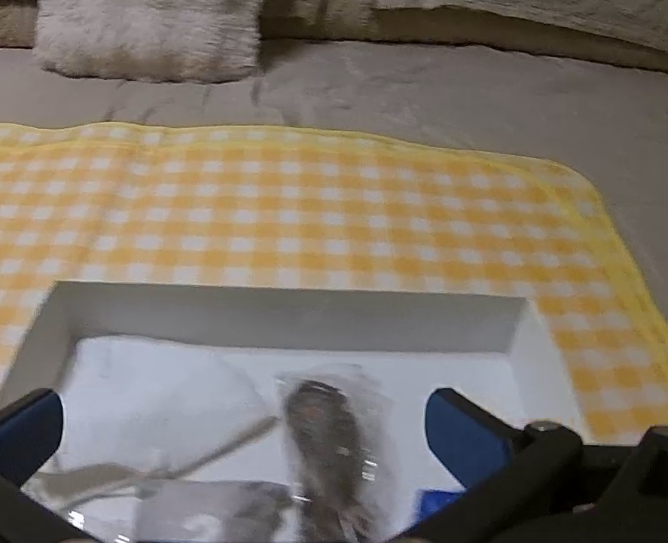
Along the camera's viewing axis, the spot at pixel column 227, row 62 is 710 mm out.
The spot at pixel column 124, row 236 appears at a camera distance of 458 mm.
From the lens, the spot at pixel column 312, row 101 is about 688 mm away.
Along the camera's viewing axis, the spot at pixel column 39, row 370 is 308 mm out.
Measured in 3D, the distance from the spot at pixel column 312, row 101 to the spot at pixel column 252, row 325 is 412 mm.
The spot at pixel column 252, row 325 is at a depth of 362 mm.
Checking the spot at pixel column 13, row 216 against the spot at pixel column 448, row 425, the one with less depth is the spot at pixel column 448, row 425.
